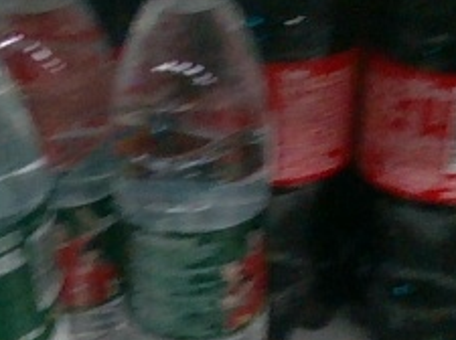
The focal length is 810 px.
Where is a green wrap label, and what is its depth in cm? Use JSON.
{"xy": [195, 282], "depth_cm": 32.3}
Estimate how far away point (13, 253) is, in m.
0.27
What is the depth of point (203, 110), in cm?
29.5
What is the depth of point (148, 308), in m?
0.34
